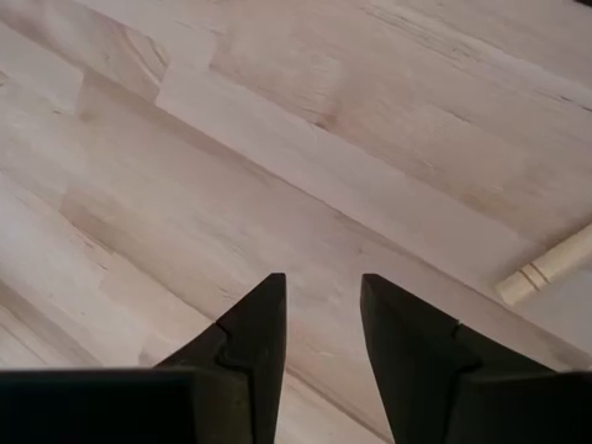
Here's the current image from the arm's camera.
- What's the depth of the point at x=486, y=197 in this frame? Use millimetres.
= 264
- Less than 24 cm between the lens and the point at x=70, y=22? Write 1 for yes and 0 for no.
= 0
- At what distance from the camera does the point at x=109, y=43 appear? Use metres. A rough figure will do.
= 0.34
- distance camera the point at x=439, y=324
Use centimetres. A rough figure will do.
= 8
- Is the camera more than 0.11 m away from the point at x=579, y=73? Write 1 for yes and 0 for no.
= 1
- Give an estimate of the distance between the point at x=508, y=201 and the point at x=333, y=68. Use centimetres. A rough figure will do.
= 15
